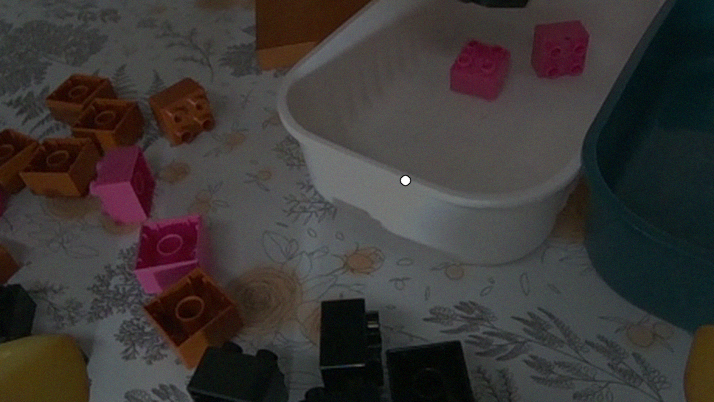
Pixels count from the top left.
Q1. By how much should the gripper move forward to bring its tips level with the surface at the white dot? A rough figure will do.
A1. 165 millimeters

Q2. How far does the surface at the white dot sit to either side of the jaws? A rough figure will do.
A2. right: 12 millimeters

